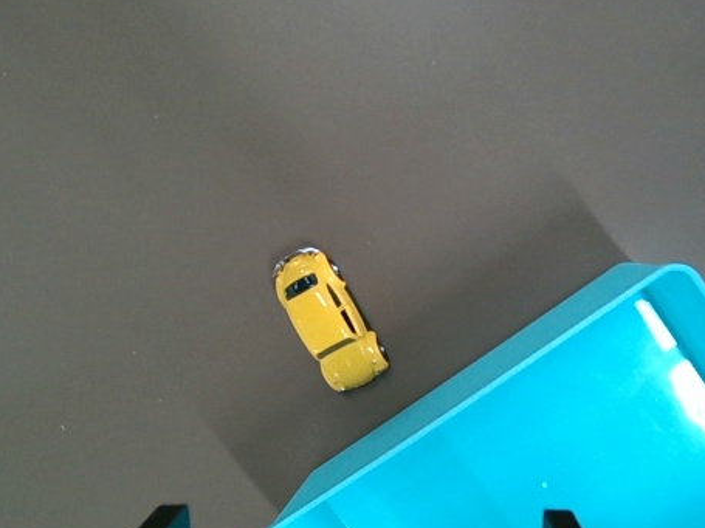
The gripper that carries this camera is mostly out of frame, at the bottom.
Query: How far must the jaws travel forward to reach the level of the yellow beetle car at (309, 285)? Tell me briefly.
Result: 26.1 cm forward.
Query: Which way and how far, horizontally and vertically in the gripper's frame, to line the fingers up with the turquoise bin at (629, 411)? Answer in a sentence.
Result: It's 17.5 cm right and 5.1 cm down in the gripper's frame.
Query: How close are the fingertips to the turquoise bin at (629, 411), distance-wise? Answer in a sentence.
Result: It measures 32.8 cm.
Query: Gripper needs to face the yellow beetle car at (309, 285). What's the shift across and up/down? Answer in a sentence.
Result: I'd say 5.8 cm left and 4.3 cm up.
